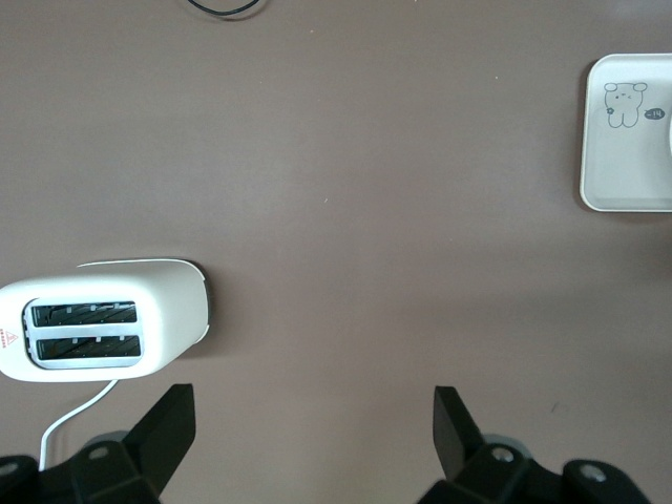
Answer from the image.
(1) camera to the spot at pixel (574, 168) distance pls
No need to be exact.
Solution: about 59 centimeters
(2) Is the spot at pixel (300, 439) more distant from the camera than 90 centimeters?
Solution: no
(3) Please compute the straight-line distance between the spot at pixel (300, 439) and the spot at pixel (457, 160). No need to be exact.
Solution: about 50 centimeters
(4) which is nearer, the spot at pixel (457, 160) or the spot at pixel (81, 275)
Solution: the spot at pixel (81, 275)
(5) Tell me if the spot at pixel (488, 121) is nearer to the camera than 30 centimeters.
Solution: no
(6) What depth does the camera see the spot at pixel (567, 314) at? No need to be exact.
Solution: about 62 centimeters
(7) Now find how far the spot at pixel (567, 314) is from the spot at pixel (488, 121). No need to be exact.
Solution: about 31 centimeters
